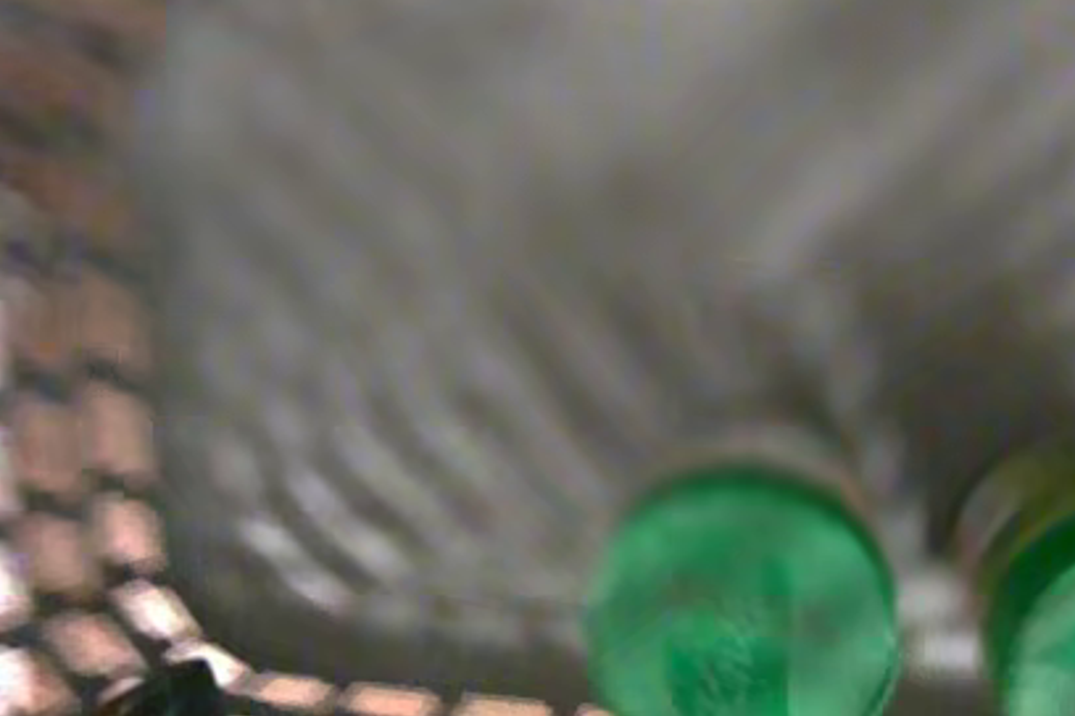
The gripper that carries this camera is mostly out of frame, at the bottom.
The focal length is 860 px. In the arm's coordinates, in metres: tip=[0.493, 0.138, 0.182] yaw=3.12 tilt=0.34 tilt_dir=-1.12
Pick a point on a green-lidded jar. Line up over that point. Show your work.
Green-lidded jar: pixel (739, 614)
Where the gripper would land: (728, 517)
Error right in the image ≈ 0.002 m
Error up in the image ≈ -0.020 m
Image right, in the arm's axes = (cos(yaw), sin(yaw)) = (cos(3.12), sin(3.12)) = (-1.000, 0.022)
Image up, in the arm's axes = (-sin(yaw), cos(yaw)) = (-0.022, -1.000)
Move = error right × image right + error up × image up = 0.002 × (-1.000, 0.022) + (-0.020) × (-0.022, -1.000) = (-0.002, 0.020) m
Goal = tip + move = (0.493, 0.138) + (-0.002, 0.020) = (0.491, 0.158) m
Distance to move = √((-0.002)² + 0.020²) = 0.02010 m
Lined up to begin with (within 0.02 m)? 0.02010 ≥ 0.02, so no
